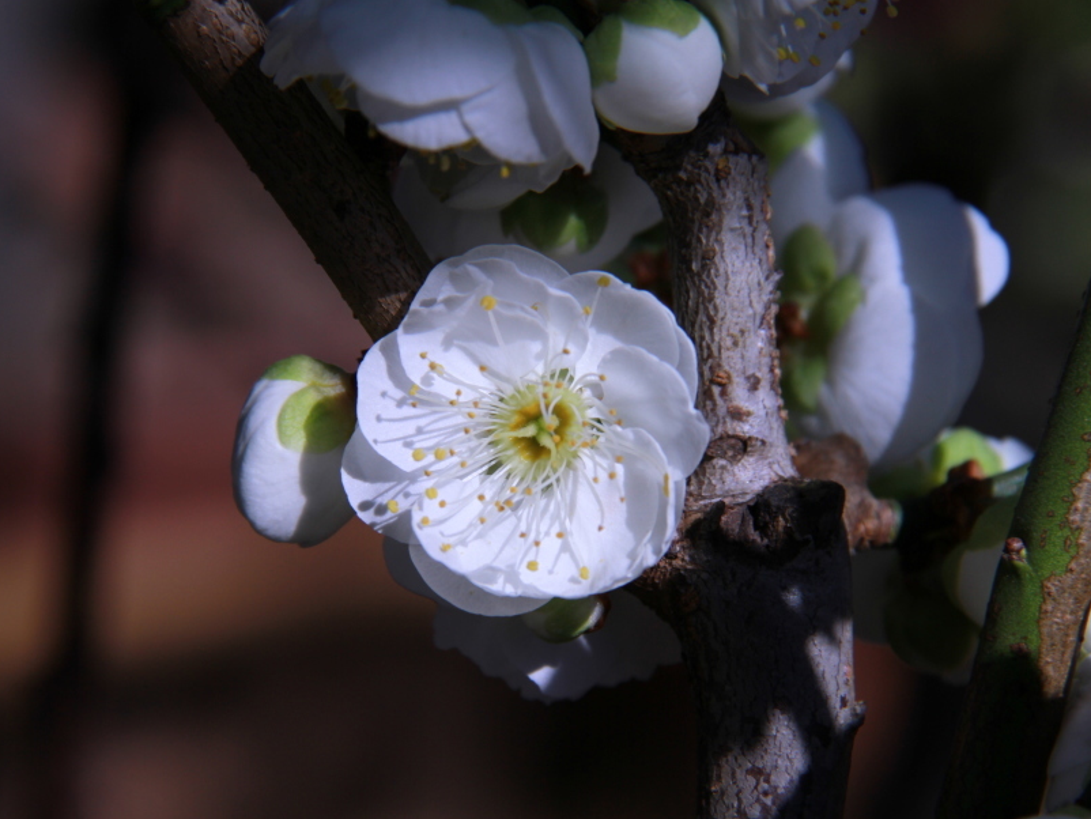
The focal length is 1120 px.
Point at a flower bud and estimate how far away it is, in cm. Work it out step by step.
Location: (294, 452)
Endpoints: (286, 540), (304, 355)
Apparent size = sqrt((304 - 286)^2 + (540 - 355)^2) = 186 px
Actual size ≈ 1.3 cm
Distance from the camera = focal length * actual size / apparent size = 1120 * 1.3 / 186 = 7.8 cm
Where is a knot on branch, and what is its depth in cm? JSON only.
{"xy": [782, 521], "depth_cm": 7.7}
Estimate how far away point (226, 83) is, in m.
0.08
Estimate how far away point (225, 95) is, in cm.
7.8
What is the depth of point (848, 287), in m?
0.10
